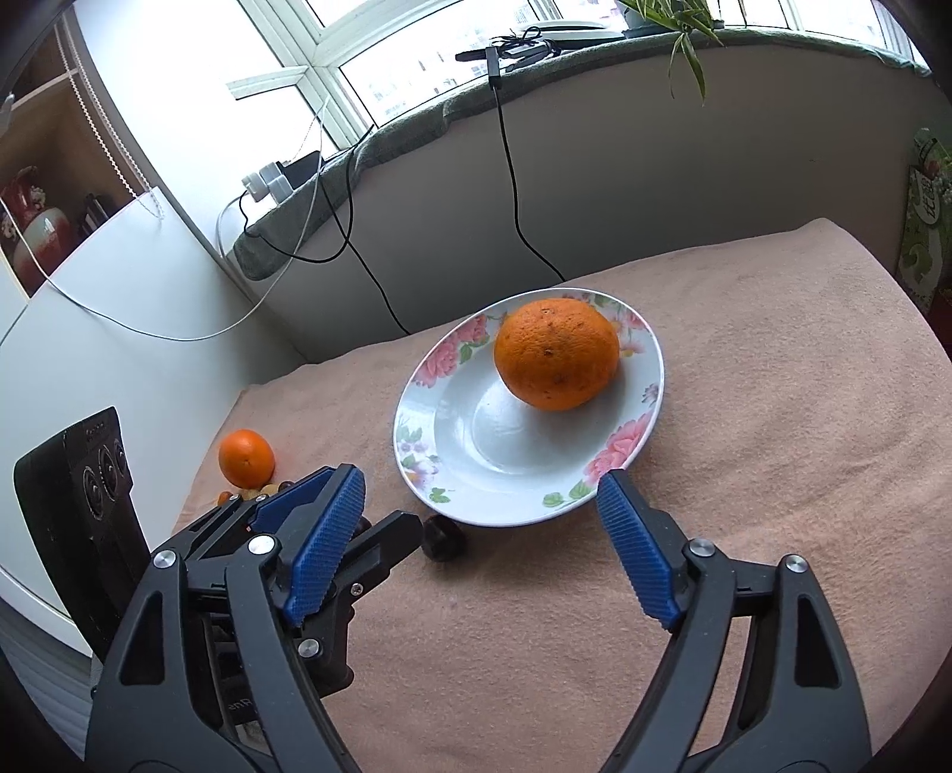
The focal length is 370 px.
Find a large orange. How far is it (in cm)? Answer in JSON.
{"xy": [557, 350], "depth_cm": 19.1}
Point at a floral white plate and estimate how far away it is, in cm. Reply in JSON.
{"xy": [484, 457], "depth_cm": 23.2}
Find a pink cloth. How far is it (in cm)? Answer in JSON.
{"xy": [451, 664], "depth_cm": 14.8}
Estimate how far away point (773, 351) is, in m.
0.179
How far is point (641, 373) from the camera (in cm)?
19.3
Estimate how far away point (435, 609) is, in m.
0.176
